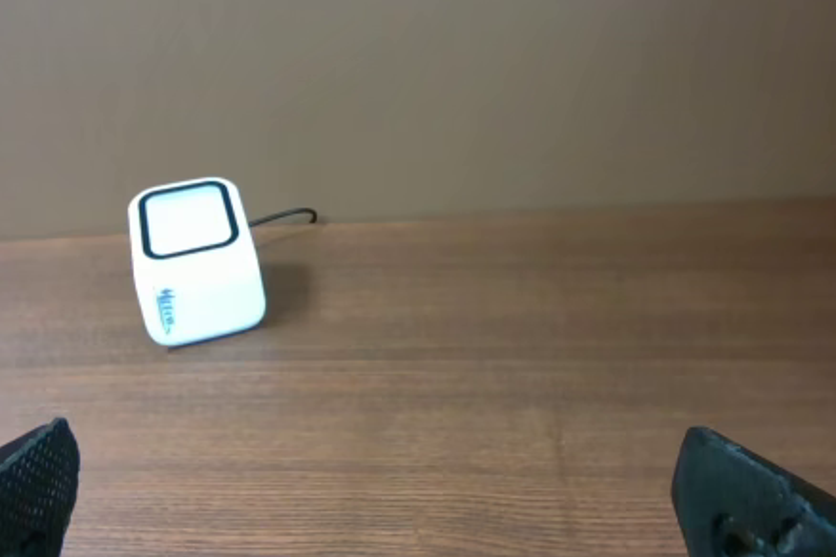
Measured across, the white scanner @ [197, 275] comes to 0.088 meters.
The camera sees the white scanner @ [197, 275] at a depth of 0.448 meters.
